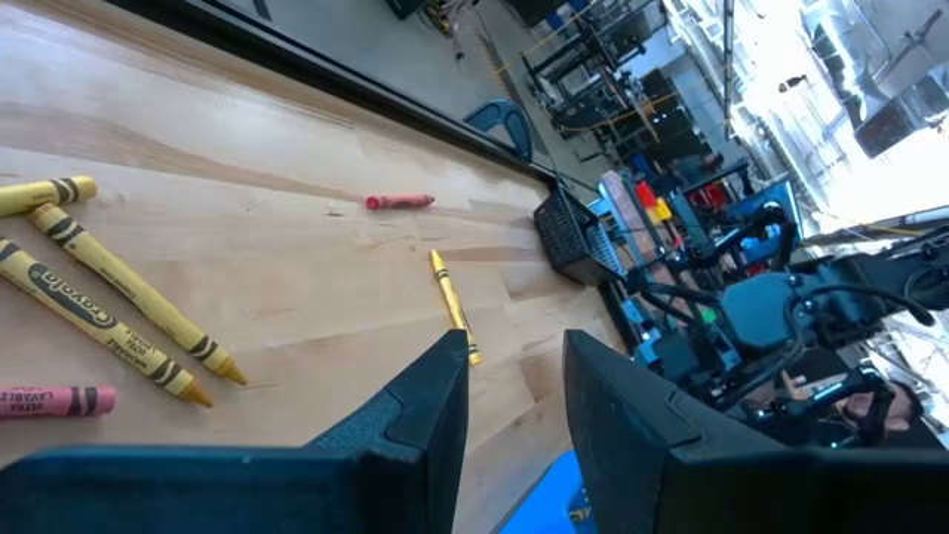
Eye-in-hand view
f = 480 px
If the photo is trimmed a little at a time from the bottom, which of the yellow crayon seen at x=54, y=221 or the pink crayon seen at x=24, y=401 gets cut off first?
the pink crayon
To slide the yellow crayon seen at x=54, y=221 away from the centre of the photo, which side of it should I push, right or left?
right
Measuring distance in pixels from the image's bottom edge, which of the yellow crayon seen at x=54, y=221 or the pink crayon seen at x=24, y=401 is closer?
the pink crayon
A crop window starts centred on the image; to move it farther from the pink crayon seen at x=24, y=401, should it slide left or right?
right
